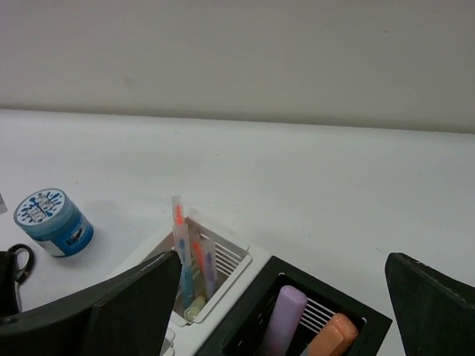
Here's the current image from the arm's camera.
> fingertips to the purple marker at (x=292, y=300), forward component along the approach axis only in cm? A rough figure will do. Leave out the unit.
4
> How far to the left or right of where the gripper is pointing is the purple marker at (x=292, y=300) in cm? A rough figure will do. Leave out the unit. Positive means right.
1
